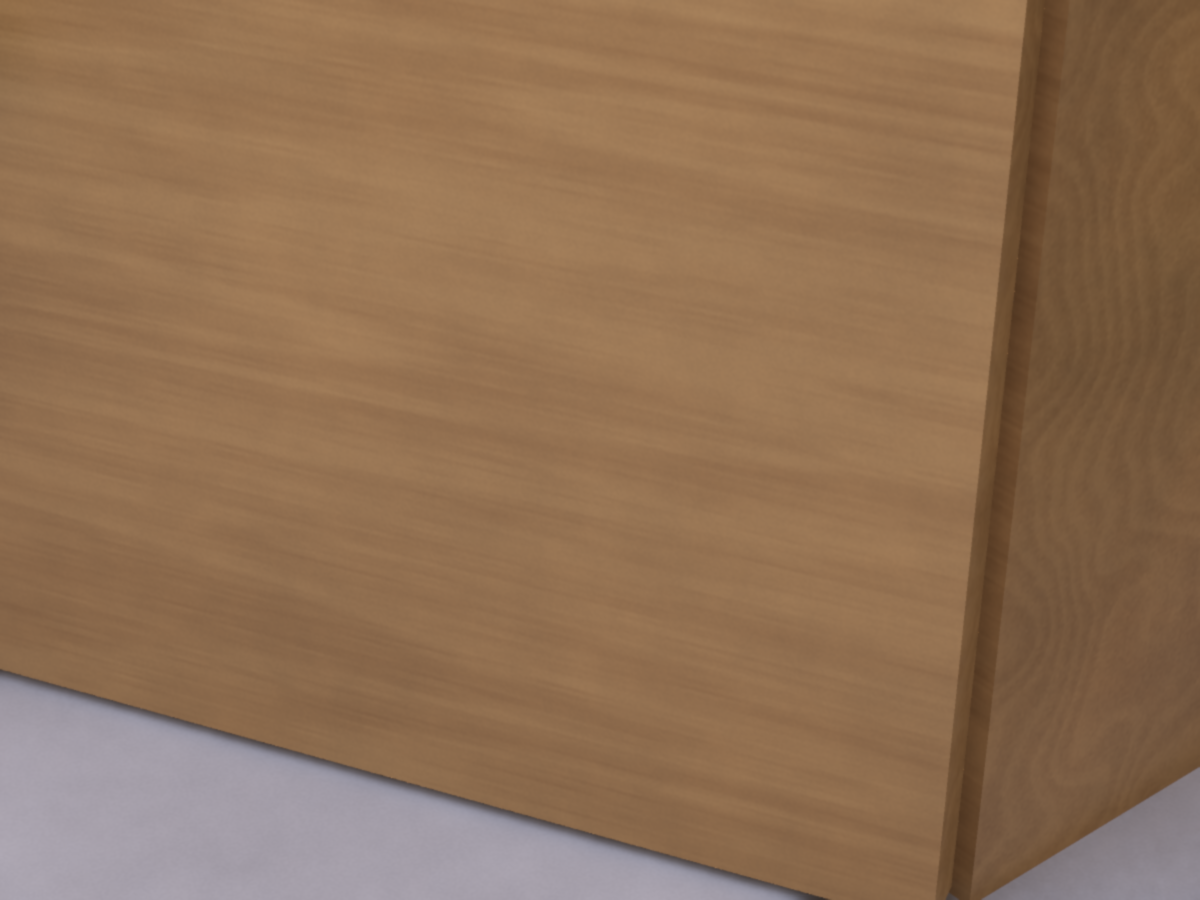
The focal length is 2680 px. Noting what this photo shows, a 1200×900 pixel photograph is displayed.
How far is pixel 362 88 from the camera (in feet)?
1.671

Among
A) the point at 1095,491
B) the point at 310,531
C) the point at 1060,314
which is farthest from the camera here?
the point at 310,531

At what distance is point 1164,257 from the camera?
512 mm

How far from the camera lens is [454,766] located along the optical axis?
0.586 meters

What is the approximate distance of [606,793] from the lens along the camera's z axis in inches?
22.54

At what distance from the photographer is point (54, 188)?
55.1 cm

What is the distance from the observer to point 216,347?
21.83 inches

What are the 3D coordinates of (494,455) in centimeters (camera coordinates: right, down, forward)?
(-2.1, 0.1, 54.0)

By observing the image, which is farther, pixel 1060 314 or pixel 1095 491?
pixel 1095 491

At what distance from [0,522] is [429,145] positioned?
0.158 meters

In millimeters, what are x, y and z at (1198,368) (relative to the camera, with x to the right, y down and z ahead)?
(120, -16, 536)

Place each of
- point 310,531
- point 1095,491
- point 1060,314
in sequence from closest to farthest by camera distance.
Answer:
point 1060,314 < point 1095,491 < point 310,531

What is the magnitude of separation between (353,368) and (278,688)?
9.0 cm

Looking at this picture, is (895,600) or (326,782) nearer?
(895,600)

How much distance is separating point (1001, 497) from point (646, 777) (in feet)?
0.340

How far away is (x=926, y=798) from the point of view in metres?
0.539

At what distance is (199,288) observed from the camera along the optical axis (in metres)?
0.549

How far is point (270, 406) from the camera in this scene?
0.557 metres

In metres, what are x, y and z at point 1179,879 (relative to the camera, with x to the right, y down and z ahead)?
(0.124, 0.092, 0.574)

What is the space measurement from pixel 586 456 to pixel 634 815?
0.088 meters

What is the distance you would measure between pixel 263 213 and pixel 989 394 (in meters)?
0.149

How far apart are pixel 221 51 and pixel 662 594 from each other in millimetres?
138
